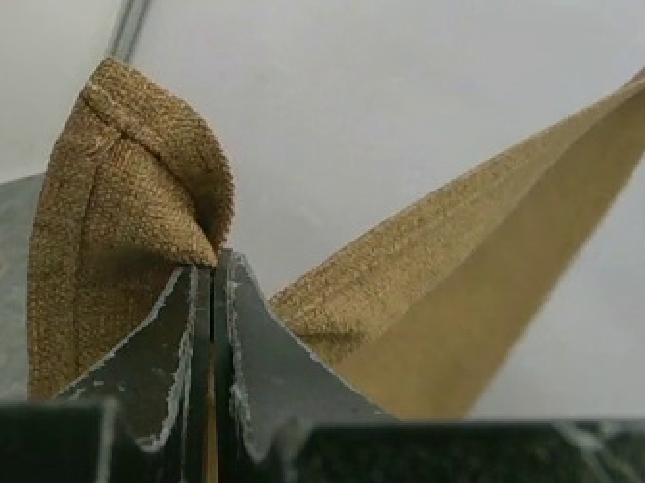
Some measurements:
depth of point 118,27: 1.006 m
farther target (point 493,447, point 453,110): point 453,110
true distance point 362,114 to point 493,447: 0.869 m
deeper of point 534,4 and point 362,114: point 362,114
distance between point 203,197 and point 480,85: 0.714 m
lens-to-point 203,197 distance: 0.146 m
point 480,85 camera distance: 0.817 m
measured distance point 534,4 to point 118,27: 0.551 m
